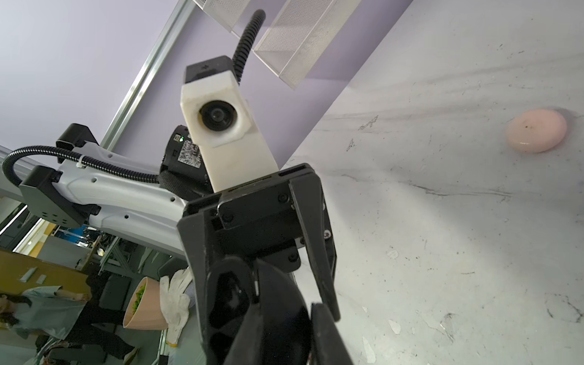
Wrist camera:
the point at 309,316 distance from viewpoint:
9.5 cm
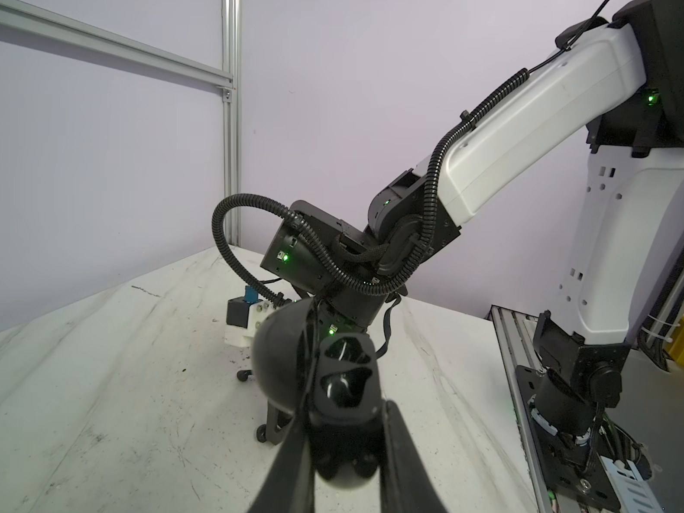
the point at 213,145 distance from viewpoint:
74.4 cm
